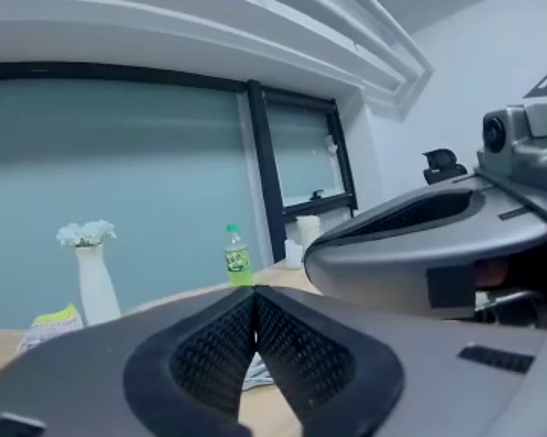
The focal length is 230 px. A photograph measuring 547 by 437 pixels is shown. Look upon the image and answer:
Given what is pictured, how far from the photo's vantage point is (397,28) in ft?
3.796

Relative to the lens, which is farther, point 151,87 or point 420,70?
point 420,70

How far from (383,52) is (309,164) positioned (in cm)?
113.6

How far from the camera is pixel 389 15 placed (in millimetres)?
1048

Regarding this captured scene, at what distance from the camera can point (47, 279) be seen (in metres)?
0.733

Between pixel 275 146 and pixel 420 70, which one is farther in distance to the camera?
pixel 420 70

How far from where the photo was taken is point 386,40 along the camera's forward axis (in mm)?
2086

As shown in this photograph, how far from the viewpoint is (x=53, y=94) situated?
2.229 ft

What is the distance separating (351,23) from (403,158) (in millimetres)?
1564

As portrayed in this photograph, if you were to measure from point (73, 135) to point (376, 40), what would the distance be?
202.7cm

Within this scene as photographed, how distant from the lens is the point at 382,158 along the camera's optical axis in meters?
1.783

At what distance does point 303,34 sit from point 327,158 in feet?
3.355

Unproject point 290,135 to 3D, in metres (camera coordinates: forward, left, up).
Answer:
(1.621, -0.139, 0.610)

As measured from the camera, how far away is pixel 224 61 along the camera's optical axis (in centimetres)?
101.7

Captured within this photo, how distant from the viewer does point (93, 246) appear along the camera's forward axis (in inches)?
19.45

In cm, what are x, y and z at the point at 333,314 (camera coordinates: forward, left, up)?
(8.5, -2.2, -3.6)

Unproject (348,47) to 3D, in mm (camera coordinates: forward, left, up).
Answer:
(1408, -617, 1271)

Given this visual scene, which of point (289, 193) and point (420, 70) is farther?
point (420, 70)

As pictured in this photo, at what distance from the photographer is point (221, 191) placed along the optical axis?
49.89 inches

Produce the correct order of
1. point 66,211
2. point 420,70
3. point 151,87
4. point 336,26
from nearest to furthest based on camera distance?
point 66,211, point 151,87, point 336,26, point 420,70

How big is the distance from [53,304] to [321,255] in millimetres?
1213

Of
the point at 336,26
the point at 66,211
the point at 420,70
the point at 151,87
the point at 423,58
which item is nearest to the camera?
the point at 66,211

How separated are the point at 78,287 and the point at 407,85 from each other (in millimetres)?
3294
